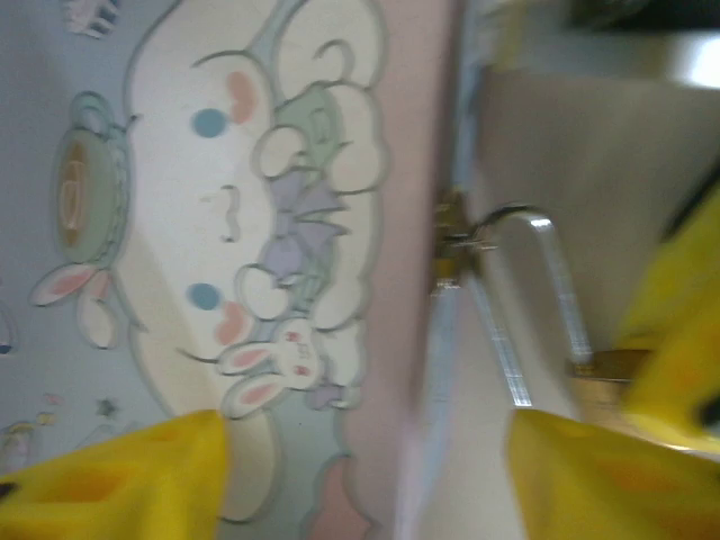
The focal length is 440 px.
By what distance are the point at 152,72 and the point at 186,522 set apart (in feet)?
0.279

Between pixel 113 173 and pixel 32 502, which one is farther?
pixel 113 173

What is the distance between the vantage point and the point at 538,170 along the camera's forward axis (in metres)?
0.133

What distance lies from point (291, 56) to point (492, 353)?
0.108m

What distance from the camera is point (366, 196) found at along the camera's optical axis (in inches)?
3.07

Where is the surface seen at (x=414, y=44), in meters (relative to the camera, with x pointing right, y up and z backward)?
(0.009, 0.037, -0.072)

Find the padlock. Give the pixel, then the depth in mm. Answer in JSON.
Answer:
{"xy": [608, 365], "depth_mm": 127}

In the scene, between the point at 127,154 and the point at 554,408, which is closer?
the point at 127,154

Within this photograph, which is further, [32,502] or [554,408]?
[554,408]

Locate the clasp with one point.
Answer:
(450,241)

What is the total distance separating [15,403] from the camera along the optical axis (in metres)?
0.116

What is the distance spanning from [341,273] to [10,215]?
0.294 ft

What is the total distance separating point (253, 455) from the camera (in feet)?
0.300

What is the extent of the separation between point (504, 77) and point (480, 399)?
103 millimetres

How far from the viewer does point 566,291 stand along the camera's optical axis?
13.4 centimetres

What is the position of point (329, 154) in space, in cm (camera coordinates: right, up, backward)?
(-0.6, 2.0, -7.8)

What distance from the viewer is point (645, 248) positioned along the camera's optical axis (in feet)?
0.413

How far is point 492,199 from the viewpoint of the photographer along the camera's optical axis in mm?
139

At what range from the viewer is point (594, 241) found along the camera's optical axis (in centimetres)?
13.0

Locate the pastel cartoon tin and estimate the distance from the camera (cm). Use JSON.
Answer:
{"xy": [242, 241], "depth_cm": 8.6}
